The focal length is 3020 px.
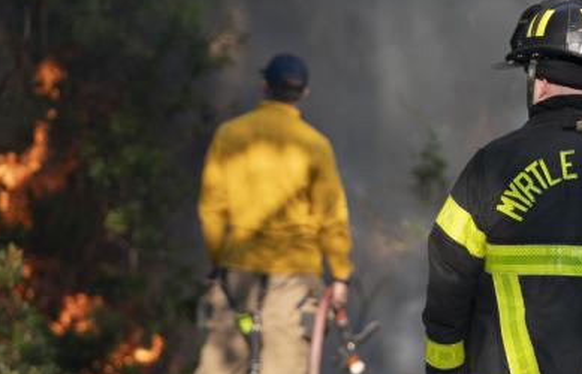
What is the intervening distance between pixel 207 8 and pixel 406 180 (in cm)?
213

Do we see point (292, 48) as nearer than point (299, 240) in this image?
No

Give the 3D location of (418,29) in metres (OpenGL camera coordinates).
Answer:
(0.81, 1.01, -19.25)

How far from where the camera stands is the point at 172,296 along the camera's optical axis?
17497mm

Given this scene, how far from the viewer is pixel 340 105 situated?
63.3 feet

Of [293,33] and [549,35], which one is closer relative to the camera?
[549,35]

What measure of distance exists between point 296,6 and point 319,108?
26.2 inches

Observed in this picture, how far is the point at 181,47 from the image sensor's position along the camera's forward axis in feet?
58.1

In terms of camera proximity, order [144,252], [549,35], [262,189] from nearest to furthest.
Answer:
[549,35] → [262,189] → [144,252]

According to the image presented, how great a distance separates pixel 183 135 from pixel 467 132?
6.33ft

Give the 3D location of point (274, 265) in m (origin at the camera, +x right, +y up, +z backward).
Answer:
(-0.08, -0.37, -14.07)

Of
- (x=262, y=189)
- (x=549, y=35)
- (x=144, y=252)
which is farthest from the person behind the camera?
(x=144, y=252)

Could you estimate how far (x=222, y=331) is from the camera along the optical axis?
14213 millimetres

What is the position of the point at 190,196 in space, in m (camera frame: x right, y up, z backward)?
(-0.61, -0.06, -18.27)

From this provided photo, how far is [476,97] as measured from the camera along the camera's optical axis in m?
19.1

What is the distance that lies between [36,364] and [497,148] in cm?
827

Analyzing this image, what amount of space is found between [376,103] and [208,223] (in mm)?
5267

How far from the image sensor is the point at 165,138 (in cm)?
1808

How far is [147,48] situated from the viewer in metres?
17.6

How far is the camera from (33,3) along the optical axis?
16608mm

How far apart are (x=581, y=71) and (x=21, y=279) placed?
25.7 ft

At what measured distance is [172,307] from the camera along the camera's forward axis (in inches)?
688
